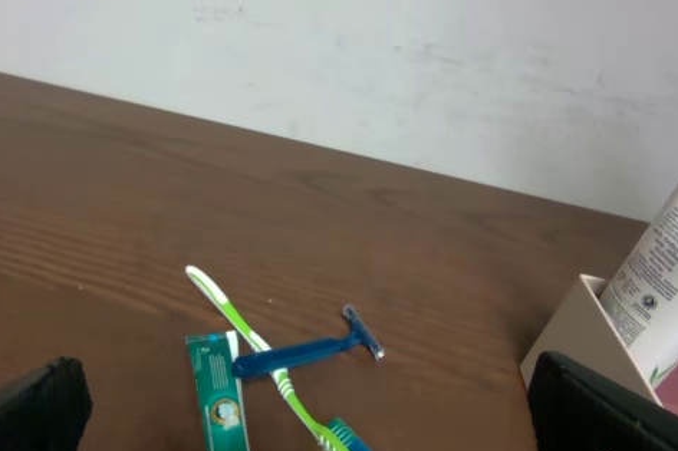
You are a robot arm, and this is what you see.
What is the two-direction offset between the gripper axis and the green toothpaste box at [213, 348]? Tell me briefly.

Shift 5.3 centimeters to the left and 13.3 centimeters down.

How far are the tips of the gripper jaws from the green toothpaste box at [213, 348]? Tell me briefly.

21.1 centimeters in a straight line.

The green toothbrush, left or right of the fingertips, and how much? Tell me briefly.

It's 2.0 centimeters to the right.

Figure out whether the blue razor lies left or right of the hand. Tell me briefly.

Left.

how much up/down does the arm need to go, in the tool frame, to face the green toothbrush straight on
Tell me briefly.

Offset is 15.4 centimeters down.

